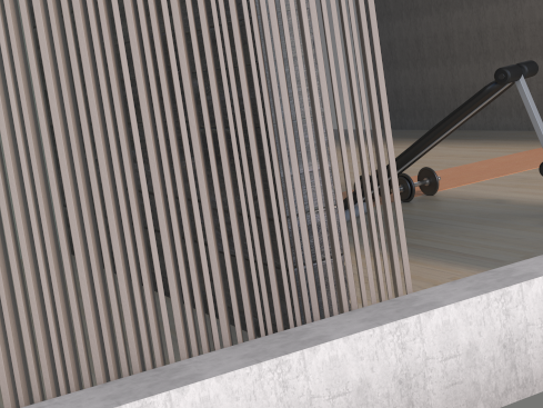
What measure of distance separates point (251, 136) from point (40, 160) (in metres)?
0.52

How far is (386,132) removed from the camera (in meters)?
2.64

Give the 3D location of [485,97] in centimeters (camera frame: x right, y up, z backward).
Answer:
(103, 51, -464)

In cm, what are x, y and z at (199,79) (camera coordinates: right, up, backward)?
(-17, 30, -239)

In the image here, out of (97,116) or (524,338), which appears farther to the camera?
(524,338)

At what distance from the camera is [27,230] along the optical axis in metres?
2.26

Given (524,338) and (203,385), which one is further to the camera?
(524,338)

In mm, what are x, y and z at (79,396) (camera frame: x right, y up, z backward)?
(-426, -427, -2257)

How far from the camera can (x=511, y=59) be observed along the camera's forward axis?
8390 mm

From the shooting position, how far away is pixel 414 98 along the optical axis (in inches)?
387

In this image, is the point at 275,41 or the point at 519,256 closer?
the point at 275,41

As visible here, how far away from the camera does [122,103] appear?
2349 millimetres

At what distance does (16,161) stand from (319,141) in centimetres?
77

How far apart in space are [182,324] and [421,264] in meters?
1.90

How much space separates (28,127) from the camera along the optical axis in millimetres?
2224

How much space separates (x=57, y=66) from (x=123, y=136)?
22 centimetres

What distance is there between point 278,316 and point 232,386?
32 cm

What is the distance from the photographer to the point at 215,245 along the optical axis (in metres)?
2.47

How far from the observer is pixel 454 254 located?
13.8 ft

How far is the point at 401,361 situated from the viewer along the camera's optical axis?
2.46 m

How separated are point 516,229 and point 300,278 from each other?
2228 mm

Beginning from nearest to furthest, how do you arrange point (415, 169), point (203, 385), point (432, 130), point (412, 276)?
point (203, 385) → point (412, 276) → point (432, 130) → point (415, 169)

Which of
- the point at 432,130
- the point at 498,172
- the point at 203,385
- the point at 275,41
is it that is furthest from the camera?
the point at 498,172
